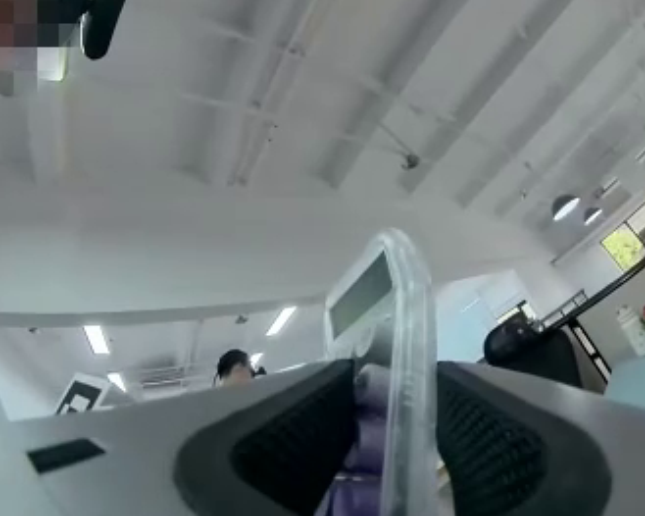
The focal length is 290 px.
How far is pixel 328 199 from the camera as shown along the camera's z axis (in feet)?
10.793

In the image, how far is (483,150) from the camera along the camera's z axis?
3821mm

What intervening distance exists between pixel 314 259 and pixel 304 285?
11.57 inches

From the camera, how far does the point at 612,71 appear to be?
262.7 centimetres

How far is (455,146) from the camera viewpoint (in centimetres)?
358.3

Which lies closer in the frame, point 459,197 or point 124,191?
point 124,191

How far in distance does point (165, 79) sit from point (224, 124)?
0.566 meters

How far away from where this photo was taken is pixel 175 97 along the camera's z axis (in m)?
2.054

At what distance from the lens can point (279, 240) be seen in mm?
2725

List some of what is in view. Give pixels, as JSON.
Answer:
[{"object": "calculator", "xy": [395, 436]}]

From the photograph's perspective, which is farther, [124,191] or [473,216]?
[473,216]

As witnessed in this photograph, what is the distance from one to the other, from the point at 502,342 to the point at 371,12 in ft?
8.400

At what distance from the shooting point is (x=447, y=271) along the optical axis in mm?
3807

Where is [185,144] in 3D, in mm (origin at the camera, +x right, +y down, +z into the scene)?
(-1218, -930, 2428)

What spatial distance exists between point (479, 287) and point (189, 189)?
5.468 m

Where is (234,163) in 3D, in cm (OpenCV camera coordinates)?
(-79.4, -79.8, 254.4)

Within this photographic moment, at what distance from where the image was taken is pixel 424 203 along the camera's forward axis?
425.8 centimetres

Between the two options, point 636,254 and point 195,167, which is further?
point 636,254
